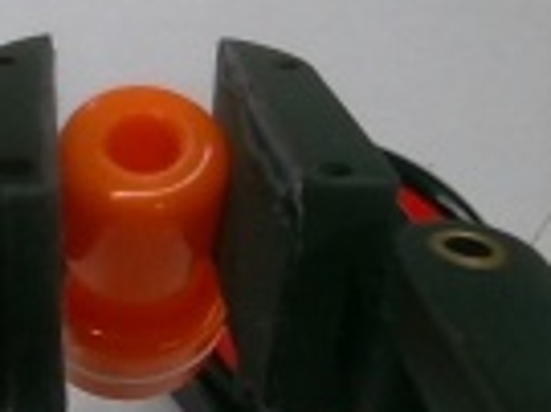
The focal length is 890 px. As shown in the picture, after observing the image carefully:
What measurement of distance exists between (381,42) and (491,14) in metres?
0.033

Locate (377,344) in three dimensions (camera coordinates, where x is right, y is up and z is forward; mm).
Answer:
(9, -13, 86)

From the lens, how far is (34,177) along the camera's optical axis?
3.06 inches

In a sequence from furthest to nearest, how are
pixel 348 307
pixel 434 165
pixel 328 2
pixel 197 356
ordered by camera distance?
pixel 328 2, pixel 434 165, pixel 197 356, pixel 348 307

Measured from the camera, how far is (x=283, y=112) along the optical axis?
0.096 m

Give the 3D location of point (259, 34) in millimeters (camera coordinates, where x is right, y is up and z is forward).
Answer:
(-5, 40, 211)

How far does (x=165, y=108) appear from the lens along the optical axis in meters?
0.103

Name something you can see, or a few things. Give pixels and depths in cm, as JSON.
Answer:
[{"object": "stamp", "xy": [140, 242], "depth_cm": 9.9}]

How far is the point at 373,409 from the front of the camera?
0.283 feet

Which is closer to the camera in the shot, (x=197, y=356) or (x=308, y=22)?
(x=197, y=356)

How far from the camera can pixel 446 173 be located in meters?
0.202

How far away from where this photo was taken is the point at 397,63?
0.714 ft

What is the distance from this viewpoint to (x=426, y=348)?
0.075 metres

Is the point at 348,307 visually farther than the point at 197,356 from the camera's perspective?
No

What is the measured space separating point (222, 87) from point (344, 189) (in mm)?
31

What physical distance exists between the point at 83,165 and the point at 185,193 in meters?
0.012

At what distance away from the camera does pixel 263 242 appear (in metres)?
0.093

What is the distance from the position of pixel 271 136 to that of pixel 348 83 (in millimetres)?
121
